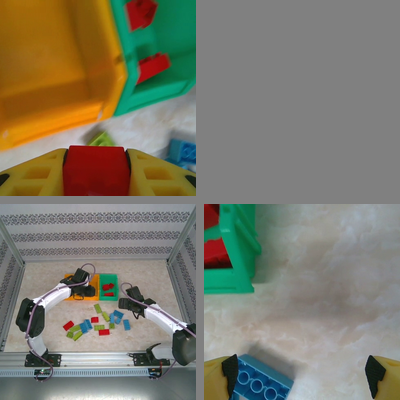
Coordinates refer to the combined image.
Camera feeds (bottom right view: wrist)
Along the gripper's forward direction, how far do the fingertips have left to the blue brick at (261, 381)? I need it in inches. 1.5 in
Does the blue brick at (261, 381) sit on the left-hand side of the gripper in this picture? Yes
